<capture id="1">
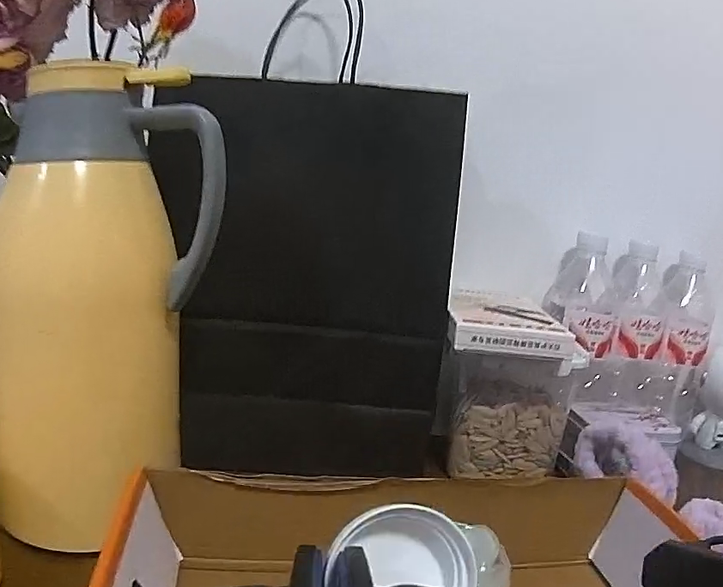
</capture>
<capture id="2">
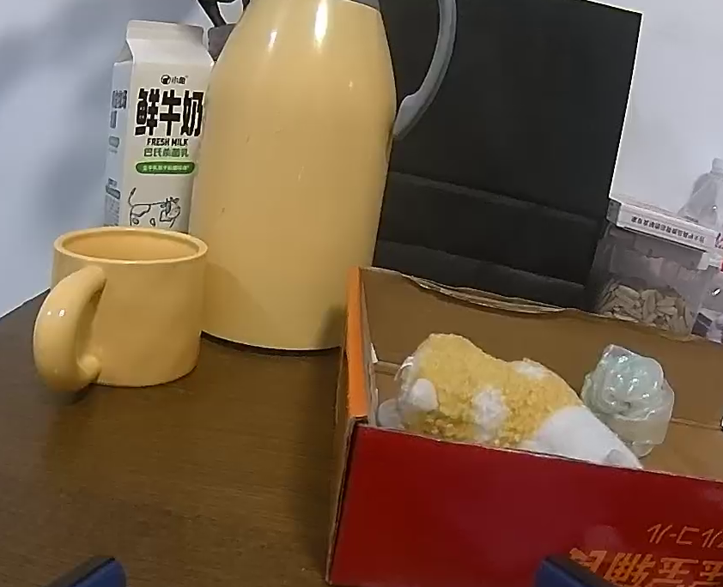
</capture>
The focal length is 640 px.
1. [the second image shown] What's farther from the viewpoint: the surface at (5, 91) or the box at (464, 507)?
surface at (5, 91)
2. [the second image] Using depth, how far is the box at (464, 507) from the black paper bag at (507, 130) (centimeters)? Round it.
42
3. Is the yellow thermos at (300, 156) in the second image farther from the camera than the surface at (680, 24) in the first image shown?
Nope.
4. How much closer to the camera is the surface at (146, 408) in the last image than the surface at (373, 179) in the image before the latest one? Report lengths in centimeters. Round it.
17
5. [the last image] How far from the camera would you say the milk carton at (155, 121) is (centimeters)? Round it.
50
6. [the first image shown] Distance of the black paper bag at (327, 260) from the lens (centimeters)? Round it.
51
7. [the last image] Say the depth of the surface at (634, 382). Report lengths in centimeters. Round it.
36
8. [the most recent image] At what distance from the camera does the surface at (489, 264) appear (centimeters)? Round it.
58
